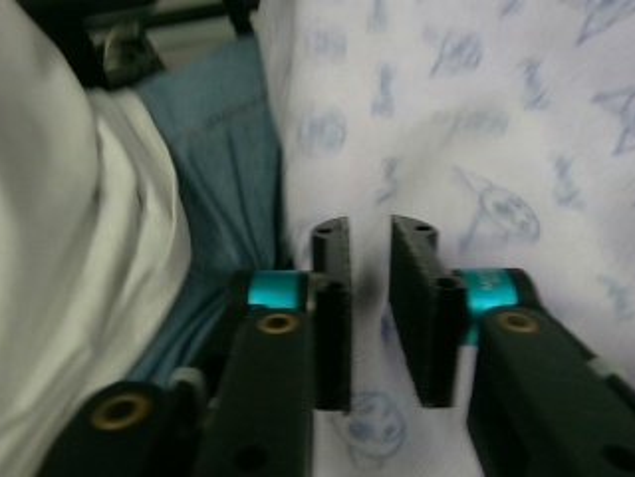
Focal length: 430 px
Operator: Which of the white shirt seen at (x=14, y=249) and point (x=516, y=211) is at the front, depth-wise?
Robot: Point (x=516, y=211).
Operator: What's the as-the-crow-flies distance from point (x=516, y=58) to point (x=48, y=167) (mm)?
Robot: 245 mm.
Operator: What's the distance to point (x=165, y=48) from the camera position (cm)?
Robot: 126.8 cm.
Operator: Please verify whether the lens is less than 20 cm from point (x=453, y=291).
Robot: Yes.
